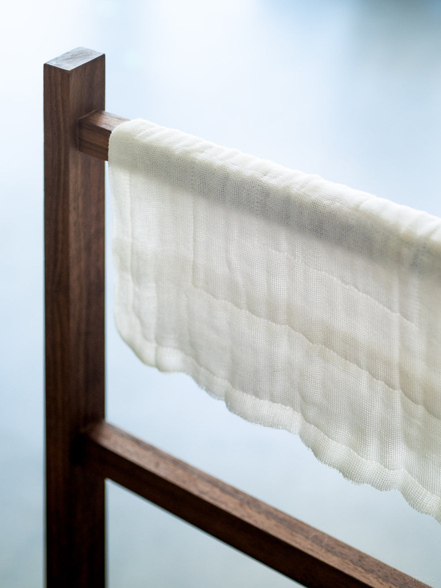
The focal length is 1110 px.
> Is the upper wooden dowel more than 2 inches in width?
no
